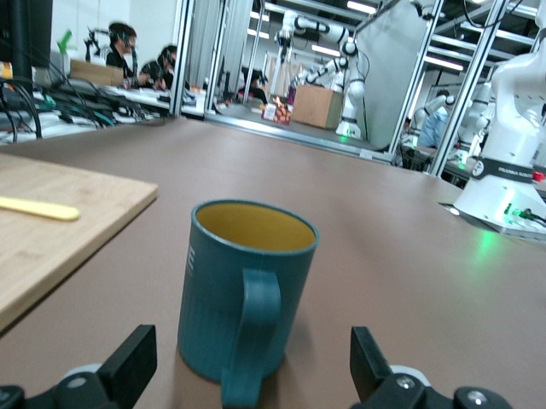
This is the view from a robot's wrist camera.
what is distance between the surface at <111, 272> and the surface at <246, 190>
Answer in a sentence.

The real-world distance between the surface at <111, 272> and the surface at <246, 190> is approximately 35cm.

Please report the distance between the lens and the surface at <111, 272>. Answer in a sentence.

The camera sees the surface at <111, 272> at a depth of 28cm.

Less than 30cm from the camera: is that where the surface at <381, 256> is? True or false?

False

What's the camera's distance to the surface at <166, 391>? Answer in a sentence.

Judging by eye, the surface at <166, 391> is 19cm from the camera.

